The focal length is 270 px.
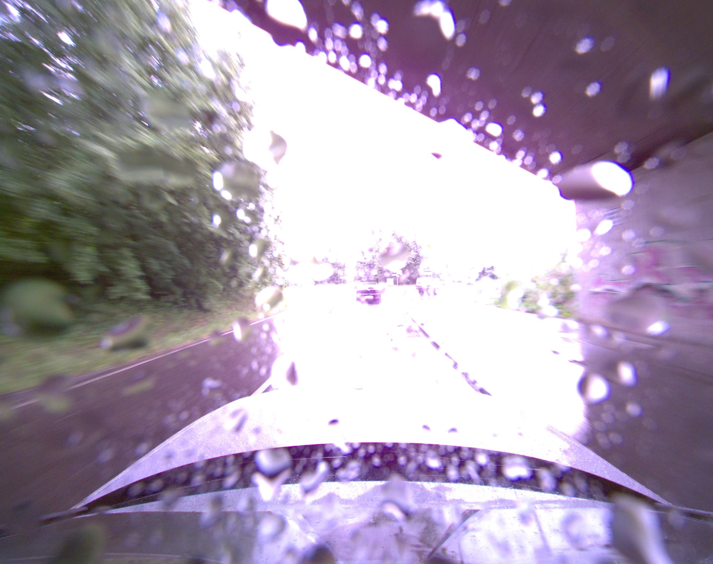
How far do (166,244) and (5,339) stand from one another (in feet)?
13.7

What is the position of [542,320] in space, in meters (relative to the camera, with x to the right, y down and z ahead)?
(5.65, 1.23, 8.32)

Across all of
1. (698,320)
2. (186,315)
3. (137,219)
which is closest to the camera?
(698,320)

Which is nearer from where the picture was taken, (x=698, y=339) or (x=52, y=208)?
(x=698, y=339)

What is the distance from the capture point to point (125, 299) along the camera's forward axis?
29.6 feet

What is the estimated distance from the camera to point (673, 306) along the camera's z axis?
18.1ft

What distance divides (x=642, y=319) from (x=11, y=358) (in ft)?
44.4

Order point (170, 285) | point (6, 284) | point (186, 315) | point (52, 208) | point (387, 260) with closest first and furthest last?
point (52, 208) < point (6, 284) < point (170, 285) < point (186, 315) < point (387, 260)

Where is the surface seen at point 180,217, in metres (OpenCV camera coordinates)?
(-5.15, -1.76, 7.57)

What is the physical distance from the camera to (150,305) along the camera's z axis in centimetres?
945

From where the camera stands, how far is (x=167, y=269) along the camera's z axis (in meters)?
9.15

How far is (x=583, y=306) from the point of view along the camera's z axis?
7835 millimetres

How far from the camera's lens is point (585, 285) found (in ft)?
25.4

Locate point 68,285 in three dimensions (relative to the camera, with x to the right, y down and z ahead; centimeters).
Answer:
(-919, 17, 837)

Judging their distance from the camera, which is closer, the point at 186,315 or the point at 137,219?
the point at 137,219

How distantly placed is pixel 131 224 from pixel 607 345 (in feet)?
40.5

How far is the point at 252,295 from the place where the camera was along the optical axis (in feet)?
58.7

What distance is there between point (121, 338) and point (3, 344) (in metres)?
2.14

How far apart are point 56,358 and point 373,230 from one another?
4831cm

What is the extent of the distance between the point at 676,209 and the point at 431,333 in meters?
5.66

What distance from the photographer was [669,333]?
562 centimetres

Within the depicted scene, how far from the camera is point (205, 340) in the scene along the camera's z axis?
7670 millimetres

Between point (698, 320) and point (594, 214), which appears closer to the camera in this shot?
point (698, 320)
